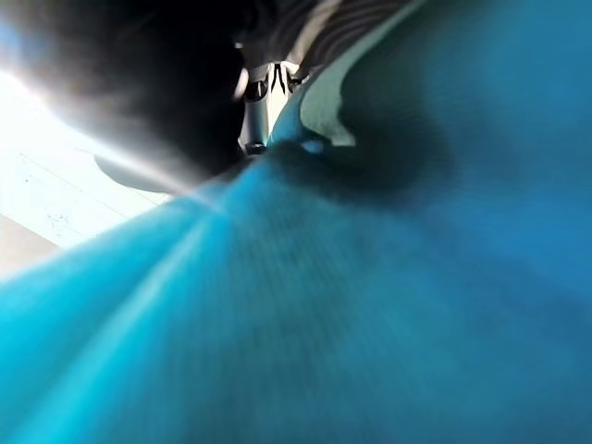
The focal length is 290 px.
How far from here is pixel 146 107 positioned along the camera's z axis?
0.073 m

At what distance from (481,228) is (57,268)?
9.9cm

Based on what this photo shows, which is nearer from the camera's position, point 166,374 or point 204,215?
point 166,374

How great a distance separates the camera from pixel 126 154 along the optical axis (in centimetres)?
6.7

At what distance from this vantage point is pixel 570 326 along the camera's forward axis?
0.045 meters

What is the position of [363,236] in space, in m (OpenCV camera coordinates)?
(0.018, 0.000, 0.065)

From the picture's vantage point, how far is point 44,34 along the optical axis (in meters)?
0.090

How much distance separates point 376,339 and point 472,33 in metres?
0.066

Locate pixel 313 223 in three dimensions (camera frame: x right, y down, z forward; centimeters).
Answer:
(0.7, -0.3, 6.5)

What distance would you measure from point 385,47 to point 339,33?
0.046ft

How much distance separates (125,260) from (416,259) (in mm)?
69

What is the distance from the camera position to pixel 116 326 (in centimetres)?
5.8

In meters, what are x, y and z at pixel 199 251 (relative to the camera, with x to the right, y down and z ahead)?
(-0.017, 0.003, 0.061)

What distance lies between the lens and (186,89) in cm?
6.9

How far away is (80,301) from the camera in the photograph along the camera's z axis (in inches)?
2.52

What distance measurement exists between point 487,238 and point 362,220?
0.026 metres

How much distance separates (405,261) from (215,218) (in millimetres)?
45

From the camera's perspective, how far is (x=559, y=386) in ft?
0.128

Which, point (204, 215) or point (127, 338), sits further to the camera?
point (204, 215)

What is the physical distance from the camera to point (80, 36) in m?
0.093

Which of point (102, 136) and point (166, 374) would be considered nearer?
point (166, 374)
